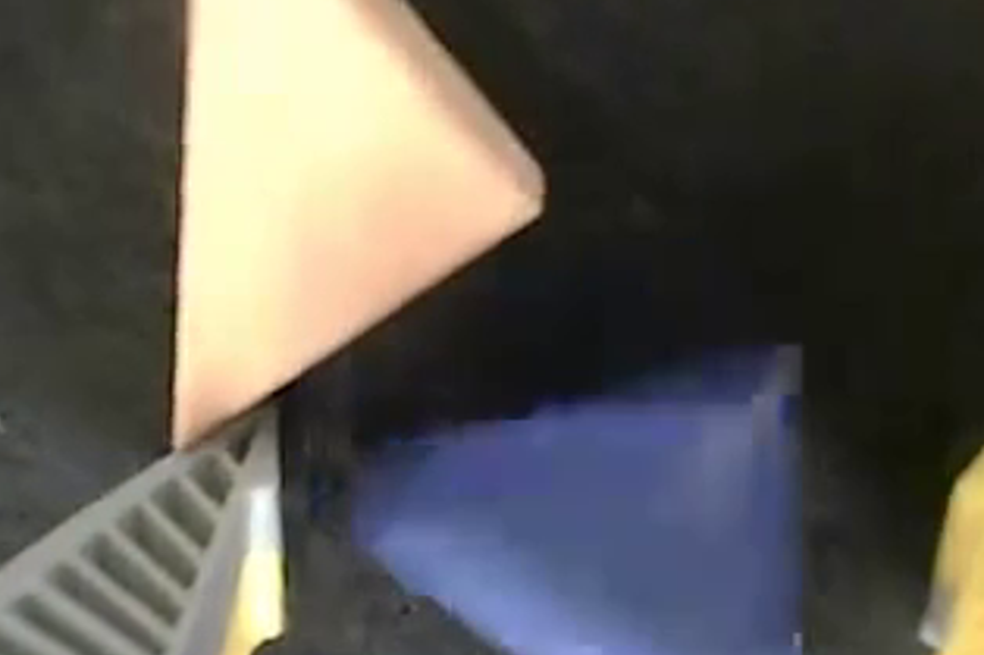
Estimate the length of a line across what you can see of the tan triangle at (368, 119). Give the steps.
Real size ≈ 2.3 cm
Edges: (182, 115), (505, 122)
Size in pixels = √((505 − 182)² + (122 − 115)²) = 323 px
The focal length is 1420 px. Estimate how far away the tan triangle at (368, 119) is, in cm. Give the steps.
Distance from the camera = focal length × real size / size in pixels = 1420 × 2.3 / 323 = 10.1 cm
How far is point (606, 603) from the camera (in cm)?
11.0
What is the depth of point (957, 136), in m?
0.103
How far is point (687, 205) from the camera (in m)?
0.107
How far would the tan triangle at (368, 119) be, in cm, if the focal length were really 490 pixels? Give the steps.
Distance from the camera = focal length × real size / size in pixels = 490 × 2.3 / 323 = 3.5 cm
